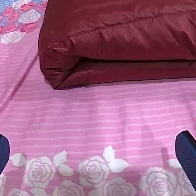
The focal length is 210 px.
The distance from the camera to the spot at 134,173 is 0.13 m.
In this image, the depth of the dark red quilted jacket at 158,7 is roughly 0.15 m.
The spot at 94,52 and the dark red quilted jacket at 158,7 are 0.06 m apart.
